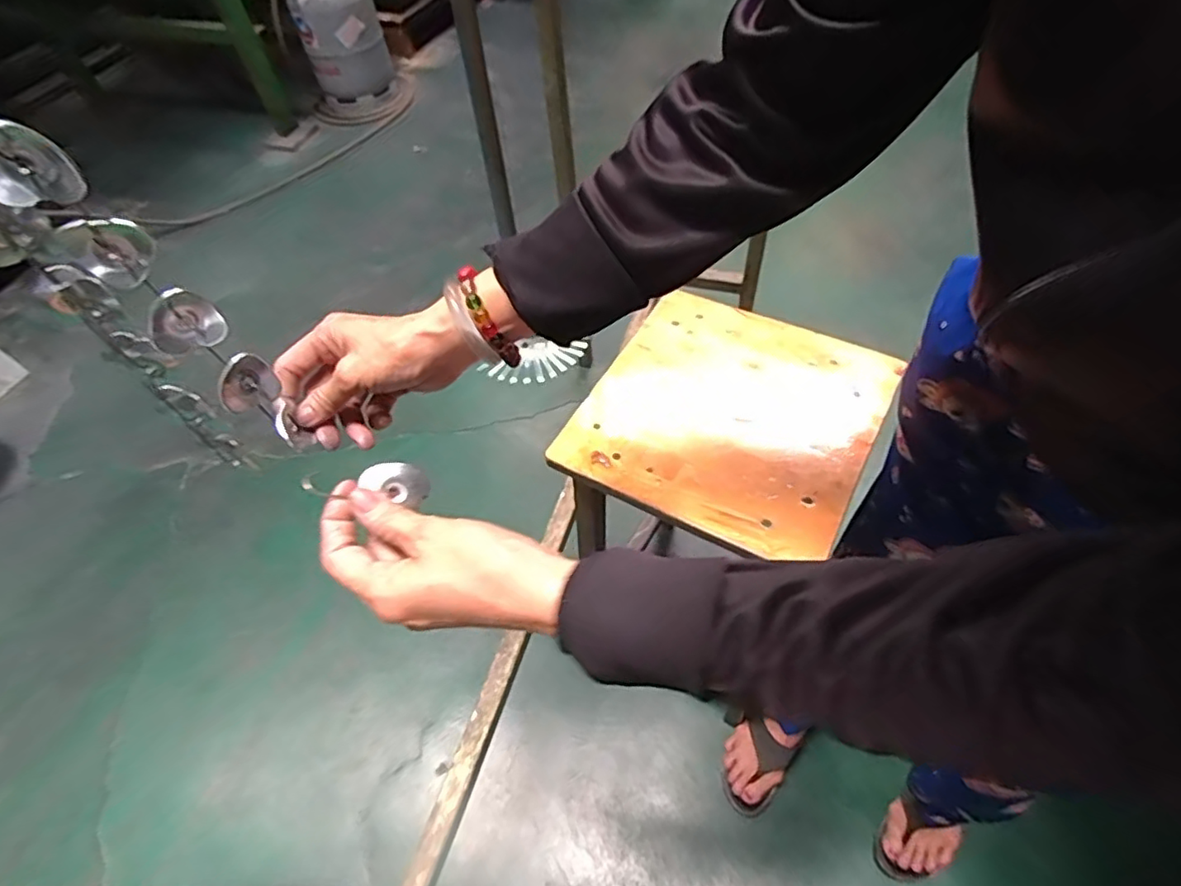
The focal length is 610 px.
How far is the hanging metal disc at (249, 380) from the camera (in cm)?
36.0
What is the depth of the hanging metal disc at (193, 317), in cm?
32.3
